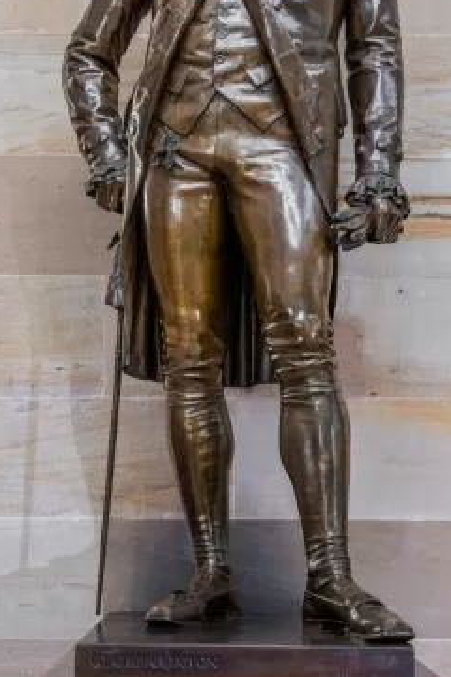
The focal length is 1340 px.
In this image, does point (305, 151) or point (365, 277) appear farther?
point (365, 277)

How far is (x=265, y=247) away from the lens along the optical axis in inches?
121

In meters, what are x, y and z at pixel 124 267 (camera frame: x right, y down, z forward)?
(-0.24, -0.17, 3.25)

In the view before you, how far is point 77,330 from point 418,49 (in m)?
1.32

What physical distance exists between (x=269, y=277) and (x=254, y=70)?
0.48 m

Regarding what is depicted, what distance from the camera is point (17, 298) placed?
4046 millimetres

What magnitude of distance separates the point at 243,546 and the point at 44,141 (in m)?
1.35

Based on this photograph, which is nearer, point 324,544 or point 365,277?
point 324,544

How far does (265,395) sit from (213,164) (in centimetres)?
106

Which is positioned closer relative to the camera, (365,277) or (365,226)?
(365,226)

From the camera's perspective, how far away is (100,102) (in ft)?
10.7

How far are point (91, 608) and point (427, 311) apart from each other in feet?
4.40

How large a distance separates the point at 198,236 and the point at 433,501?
1289 millimetres

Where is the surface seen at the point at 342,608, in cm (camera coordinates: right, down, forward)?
(26, 61, 296)

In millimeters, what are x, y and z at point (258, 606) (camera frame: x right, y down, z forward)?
(94, 763, 3764)

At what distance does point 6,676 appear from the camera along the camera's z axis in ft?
12.9

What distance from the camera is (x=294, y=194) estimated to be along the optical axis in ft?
10.1

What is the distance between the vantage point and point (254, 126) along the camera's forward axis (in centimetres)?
312

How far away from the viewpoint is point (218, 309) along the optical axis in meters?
3.21

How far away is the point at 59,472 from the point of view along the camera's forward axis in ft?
13.1

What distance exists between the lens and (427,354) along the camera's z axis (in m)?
4.01
